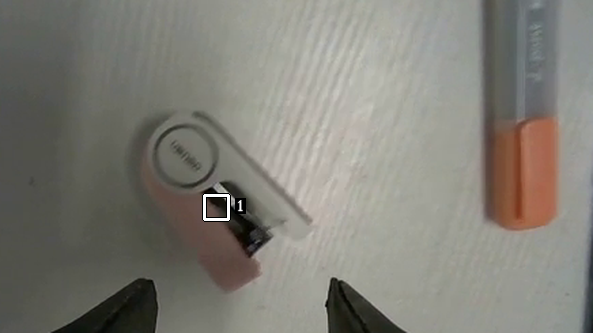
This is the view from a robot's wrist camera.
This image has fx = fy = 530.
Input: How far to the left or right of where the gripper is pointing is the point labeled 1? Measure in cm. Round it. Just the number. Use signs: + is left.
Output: 1
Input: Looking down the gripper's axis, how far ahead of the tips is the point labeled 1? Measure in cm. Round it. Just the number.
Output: 5
